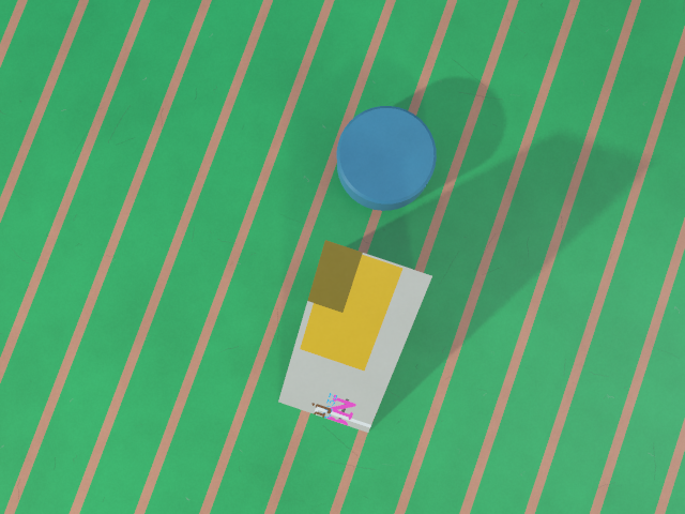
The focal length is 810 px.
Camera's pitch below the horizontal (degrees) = 85
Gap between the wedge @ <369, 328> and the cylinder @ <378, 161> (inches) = 1.1
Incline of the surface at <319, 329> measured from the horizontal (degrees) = 43
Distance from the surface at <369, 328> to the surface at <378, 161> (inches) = 3.2
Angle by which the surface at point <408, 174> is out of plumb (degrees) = 90
